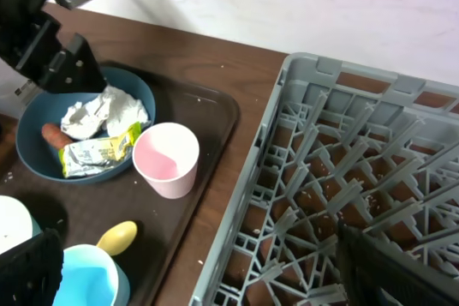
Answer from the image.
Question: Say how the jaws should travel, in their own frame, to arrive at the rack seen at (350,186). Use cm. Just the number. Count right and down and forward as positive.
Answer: 15.7, 7.7, 16.7

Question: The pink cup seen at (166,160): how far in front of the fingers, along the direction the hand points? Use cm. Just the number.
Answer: 25.8

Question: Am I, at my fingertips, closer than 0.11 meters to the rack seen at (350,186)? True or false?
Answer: False.

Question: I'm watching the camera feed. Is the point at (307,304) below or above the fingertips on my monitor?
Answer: Below.

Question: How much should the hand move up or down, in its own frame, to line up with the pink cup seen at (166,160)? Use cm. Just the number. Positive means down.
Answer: 9.5

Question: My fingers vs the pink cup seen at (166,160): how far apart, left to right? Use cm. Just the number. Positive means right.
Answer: -3.7

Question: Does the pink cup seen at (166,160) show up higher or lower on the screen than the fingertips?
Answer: Higher.

